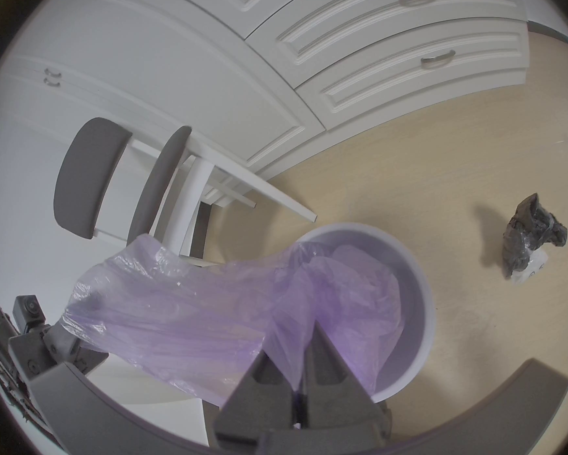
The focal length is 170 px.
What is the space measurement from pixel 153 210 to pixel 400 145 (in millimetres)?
618

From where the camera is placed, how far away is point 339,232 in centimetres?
21.7

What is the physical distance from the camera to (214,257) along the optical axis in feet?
3.137

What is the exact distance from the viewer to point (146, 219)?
0.232 metres

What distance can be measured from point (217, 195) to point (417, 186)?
89.6 cm

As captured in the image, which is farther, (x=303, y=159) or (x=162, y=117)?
(x=303, y=159)

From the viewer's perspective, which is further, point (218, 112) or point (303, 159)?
point (303, 159)

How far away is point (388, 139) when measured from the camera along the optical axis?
0.436 m

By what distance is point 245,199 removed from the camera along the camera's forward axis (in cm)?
77.2

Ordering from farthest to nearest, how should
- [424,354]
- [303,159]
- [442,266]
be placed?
[303,159]
[442,266]
[424,354]

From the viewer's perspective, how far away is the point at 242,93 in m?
0.399

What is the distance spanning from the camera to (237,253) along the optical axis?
2.625 feet

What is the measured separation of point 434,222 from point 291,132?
502 mm

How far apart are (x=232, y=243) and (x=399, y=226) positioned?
746mm

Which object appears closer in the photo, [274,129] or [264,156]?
[274,129]

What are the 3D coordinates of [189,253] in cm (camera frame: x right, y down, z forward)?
(-62.8, 17.1, 103.8)

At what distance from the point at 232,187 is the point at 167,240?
1.971ft

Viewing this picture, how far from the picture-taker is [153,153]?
0.475m

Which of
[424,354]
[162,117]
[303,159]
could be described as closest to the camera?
[424,354]

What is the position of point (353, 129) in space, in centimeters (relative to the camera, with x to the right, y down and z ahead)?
(23.6, -33.8, 50.5)

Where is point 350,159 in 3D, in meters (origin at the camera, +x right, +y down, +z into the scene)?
(0.221, -0.229, 0.517)

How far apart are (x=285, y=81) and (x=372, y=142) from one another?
326 mm

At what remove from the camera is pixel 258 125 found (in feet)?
1.668
